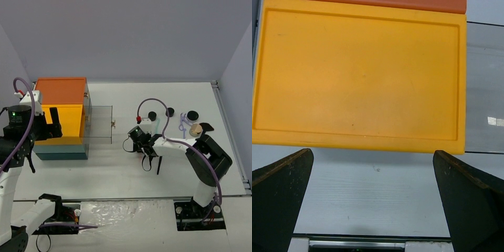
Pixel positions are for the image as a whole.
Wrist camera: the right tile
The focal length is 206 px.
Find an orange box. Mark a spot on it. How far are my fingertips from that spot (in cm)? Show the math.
Where the fingertips would meet: pixel (373, 152), depth: about 14.9 cm
Orange box: pixel (356, 78), depth: about 22.4 cm
Ahead = object depth - fingertip depth = 22.4 - 14.9 = 7.5 cm
Right of the fingertips: about -2.1 cm
Down from the fingertips: about -7.3 cm
Straight-line distance = sqrt(ahead^2 + right^2 + down^2) = sqrt(7.5^2 + (-2.1)^2 + (-7.3)^2) = 10.7 cm
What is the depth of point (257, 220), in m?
0.083
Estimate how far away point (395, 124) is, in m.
0.221
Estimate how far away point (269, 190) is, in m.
0.091
